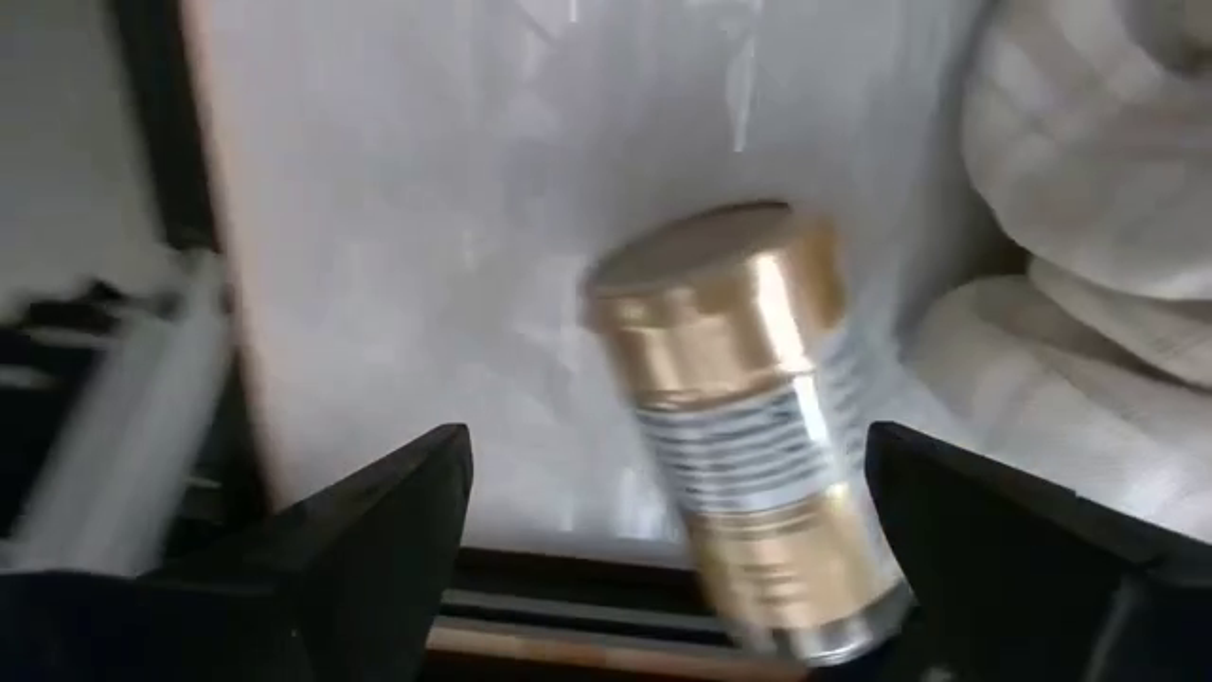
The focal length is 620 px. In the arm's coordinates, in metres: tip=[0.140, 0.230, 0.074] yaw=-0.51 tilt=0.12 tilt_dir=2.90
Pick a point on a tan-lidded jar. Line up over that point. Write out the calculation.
Tan-lidded jar: pixel (747, 410)
Going straight down, the gripper lands at: (680, 372)
Error right in the image ~ 0.015 m
Error up in the image ~ -0.009 m
Image right, in the arm's axes = (cos(yaw), sin(yaw)) = (cos(-0.51), sin(-0.51)) = (0.873, -0.488)
Image up, in the arm's axes = (-sin(yaw), cos(yaw)) = (0.488, 0.873)
Move = error right * image right + error up * image up = 0.015 * (0.873, -0.488) + (-0.009) * (0.488, 0.873) = (0.009, -0.015) m
New position = tip + move = (0.140, 0.230) + (0.009, -0.015) = (0.149, 0.215) m
Length of the move = sqrt(0.009**2 + (-0.015)**2) = 0.017 m
Already lined up (within 0.02 m)? 0.017 < 0.02, so yes
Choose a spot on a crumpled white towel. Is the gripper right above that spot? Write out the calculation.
Crumpled white towel: pixel (1080, 209)
Going straight down, the gripper lands at: (680, 372)
Error right in the image ~ 0.076 m
Error up in the image ~ 0.038 m
Image right, in the arm's axes = (cos(yaw), sin(yaw)) = (cos(-0.51), sin(-0.51)) = (0.873, -0.488)
Image up, in the arm's axes = (-sin(yaw), cos(yaw)) = (0.488, 0.873)
Move = error right * image right + error up * image up = 0.076 * (0.873, -0.488) + 0.038 * (0.488, 0.873) = (0.085, -0.004) m
New position = tip + move = (0.140, 0.230) + (0.085, -0.004) = (0.225, 0.226) m
Length of the move = sqrt(0.085**2 + (-0.004)**2) = 0.085 m
Lined up (within 0.02 m)? 0.085 >= 0.02, so no
